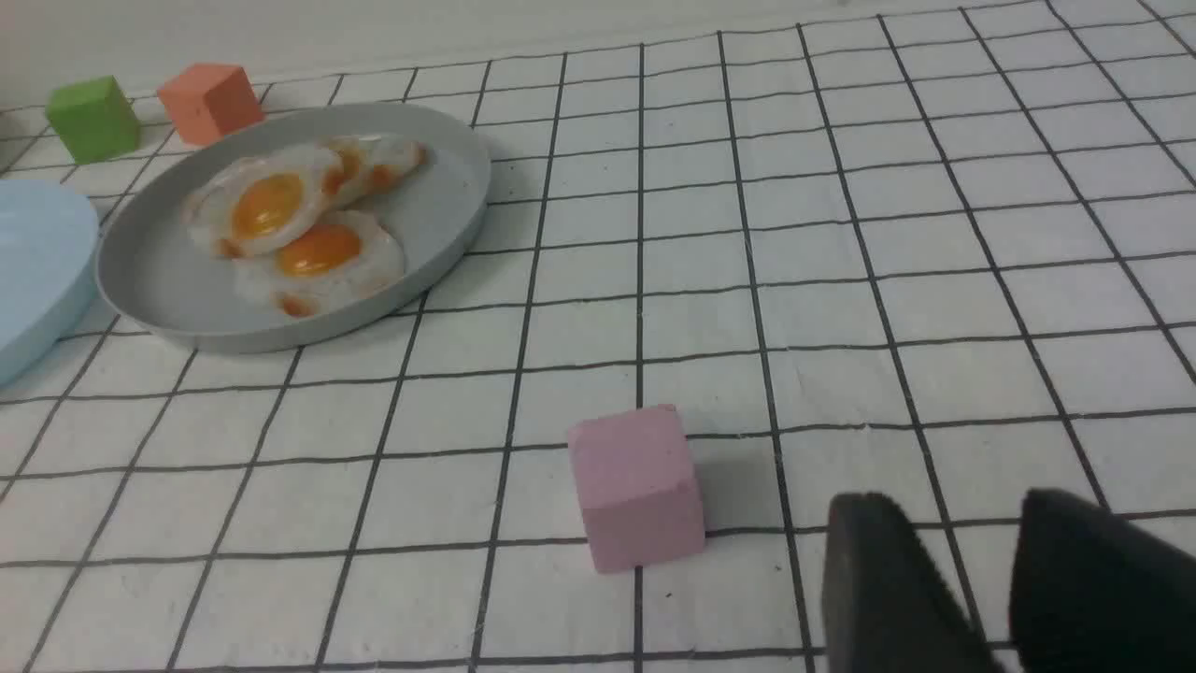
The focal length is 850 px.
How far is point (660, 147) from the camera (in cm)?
43.9
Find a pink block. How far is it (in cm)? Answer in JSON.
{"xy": [629, 451], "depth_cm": 25.1}
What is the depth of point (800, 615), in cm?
9.0
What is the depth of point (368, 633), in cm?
26.0
